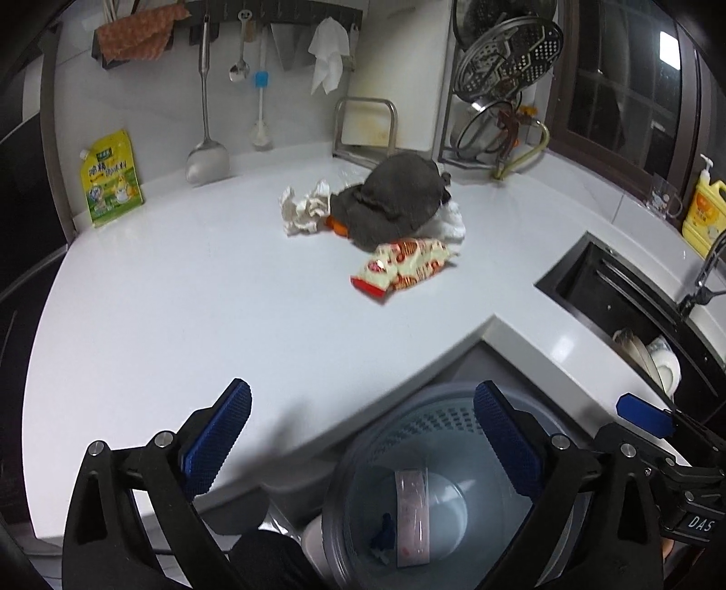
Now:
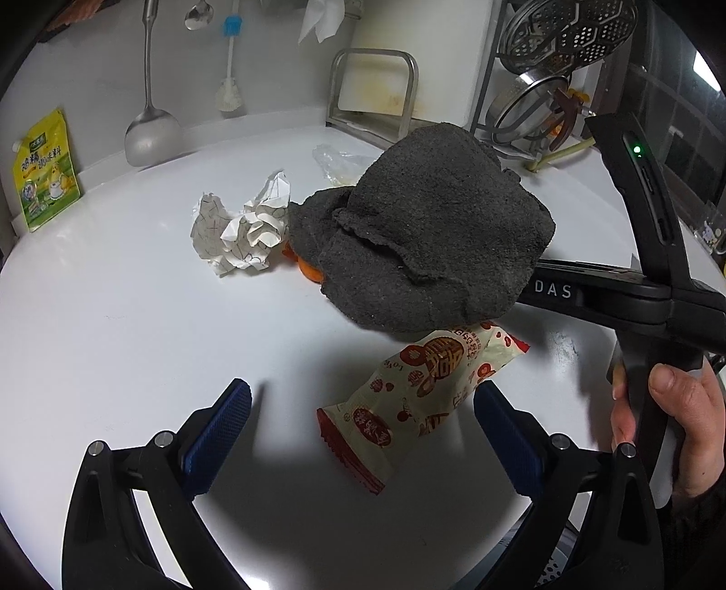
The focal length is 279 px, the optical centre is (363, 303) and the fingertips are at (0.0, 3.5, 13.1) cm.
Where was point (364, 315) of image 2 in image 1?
[369, 239]
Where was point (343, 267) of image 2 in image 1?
[359, 216]
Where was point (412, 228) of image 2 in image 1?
[388, 196]
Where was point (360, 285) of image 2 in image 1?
[366, 223]
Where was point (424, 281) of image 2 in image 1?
[394, 217]
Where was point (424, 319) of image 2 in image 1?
[395, 235]
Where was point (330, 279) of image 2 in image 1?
[352, 223]
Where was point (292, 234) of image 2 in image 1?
[332, 207]
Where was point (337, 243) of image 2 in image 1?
[356, 206]
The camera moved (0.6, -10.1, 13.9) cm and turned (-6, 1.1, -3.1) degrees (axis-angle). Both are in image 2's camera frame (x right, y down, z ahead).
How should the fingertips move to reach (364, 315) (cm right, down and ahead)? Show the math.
Match in image 1: (369, 239)
Lens distortion: small
Without the rotation = (369, 239) rotated by (6, -1.1, 3.1) degrees = (368, 208)
Shift in y = 208 − 315 = -107 px
Pixels from centre = 208 − 303 = -95 px
Depth = (focal length × move down − pixels from centre × move ahead) ÷ shift = (279 × (-10.1) − (-95) × 13.9) ÷ (-107) = (-2817.9 − (-1320.5)) ÷ (-107) = -1497.4 ÷ (-107) = 14.0 cm
Right of the camera = (x − centre x) × depth ÷ focal length = (364 − 363) × 14.0 ÷ 279 = 0.1 cm
Down from the camera = (y − centre y) × depth ÷ focal length = (315 − 303) × 14.0 ÷ 279 = 0.6 cm
From the fingertips = (right, down, depth) − fingertips = (0.1, 0.6, 14.0) − (0.0, 3.5, 13.1) = (0.1, -2.9, 0.9) cm
Between the fingers? no
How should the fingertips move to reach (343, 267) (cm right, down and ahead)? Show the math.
Match in image 1: (359, 216)
Lens distortion: small
Without the rotation = (359, 216) rotated by (6, -1.1, 3.1) degrees = (359, 182)
Shift in y = 182 − 267 = -85 px
Pixels from centre = 182 − 303 = -121 px
Depth = (focal length × move down − pixels from centre × move ahead) ÷ shift = (279 × (-10.1) − (-121) × 13.9) ÷ (-85) = (-2817.9 − (-1681.9)) ÷ (-85) = -1136 ÷ (-85) = 13.4 cm
Right of the camera = (x − centre x) × depth ÷ focal length = (343 − 363) × 13.4 ÷ 279 = -1.0 cm
Down from the camera = (y − centre y) × depth ÷ focal length = (267 − 303) × 13.4 ÷ 279 = -1.7 cm
From the fingertips = (right, down, depth) − fingertips = (-1.0, -1.7, 13.4) − (0.0, 3.5, 13.1) = (-1.0, -5.2, 0.3) cm
Between the fingers? no
